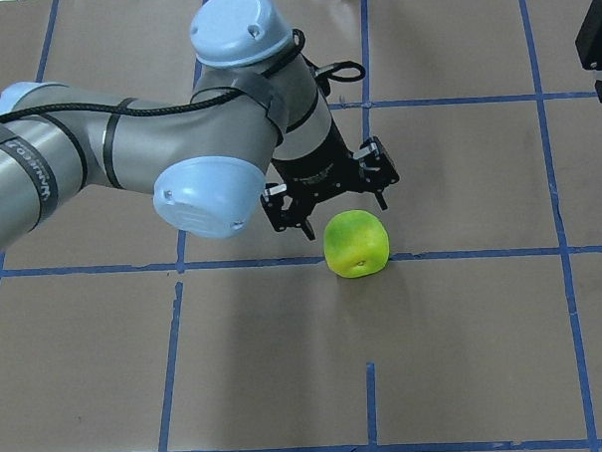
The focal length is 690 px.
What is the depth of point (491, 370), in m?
0.816
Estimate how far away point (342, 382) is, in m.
0.821
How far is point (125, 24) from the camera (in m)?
1.077
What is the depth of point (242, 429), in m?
0.801
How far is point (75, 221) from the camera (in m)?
0.936
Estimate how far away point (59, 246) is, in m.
0.913
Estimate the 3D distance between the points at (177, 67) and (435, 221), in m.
0.458
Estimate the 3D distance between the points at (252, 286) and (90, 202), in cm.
26.4
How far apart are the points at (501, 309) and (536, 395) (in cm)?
11.2
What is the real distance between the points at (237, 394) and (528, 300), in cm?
37.0
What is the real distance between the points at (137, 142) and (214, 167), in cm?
6.9
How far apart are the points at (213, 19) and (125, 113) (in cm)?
10.1
